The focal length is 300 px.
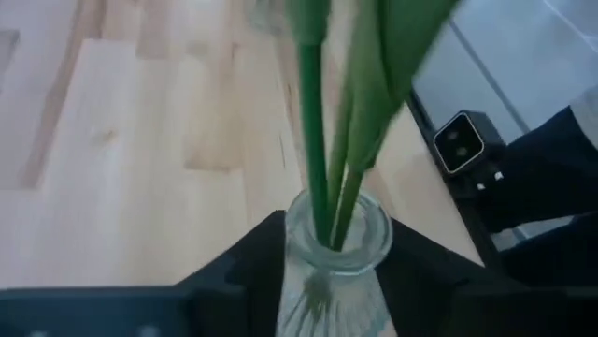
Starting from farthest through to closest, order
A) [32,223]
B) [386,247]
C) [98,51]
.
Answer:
[98,51], [32,223], [386,247]

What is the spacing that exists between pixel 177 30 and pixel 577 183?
638mm

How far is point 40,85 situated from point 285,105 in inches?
7.67

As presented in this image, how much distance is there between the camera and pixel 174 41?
0.295 meters

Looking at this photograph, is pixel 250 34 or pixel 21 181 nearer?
pixel 21 181

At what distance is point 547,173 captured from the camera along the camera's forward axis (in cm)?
53.4

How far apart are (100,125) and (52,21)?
13.0cm

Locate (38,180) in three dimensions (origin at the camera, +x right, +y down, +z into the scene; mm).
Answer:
(-171, 6, 194)

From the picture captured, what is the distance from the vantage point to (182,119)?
0.249m

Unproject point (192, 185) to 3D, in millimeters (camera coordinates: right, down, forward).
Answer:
(-79, 11, 221)

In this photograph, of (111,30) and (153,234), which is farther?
(111,30)

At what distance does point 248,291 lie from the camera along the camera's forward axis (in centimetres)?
5.7

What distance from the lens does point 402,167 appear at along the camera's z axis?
0.936 ft

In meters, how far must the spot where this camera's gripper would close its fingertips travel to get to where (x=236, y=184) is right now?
0.135

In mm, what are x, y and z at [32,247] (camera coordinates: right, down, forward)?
(-156, 44, 174)

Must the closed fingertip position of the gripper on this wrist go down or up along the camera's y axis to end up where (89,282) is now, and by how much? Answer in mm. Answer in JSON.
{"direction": "down", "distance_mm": 45}

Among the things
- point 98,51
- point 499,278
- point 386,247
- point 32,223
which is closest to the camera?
point 499,278

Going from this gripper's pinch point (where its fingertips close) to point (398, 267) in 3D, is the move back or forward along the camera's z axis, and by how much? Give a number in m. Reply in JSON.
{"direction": "back", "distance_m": 0.029}

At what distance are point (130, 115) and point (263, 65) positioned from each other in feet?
0.450

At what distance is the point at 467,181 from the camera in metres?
0.280

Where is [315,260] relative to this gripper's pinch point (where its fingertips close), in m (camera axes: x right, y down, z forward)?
(-0.006, 0.007, -0.023)

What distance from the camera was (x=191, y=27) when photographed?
31.3 cm

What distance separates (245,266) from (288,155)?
195mm

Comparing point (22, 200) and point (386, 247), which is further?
point (22, 200)

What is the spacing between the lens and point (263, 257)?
0.229 ft

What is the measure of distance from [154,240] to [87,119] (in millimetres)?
112

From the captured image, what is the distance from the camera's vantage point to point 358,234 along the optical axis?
0.091 m
